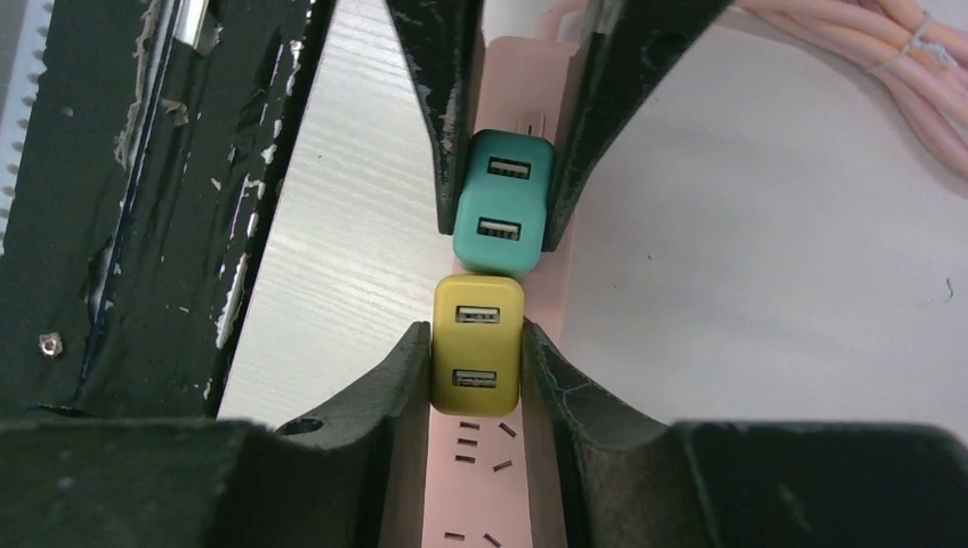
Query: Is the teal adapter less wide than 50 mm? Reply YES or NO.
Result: YES
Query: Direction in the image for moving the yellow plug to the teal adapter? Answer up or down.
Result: up
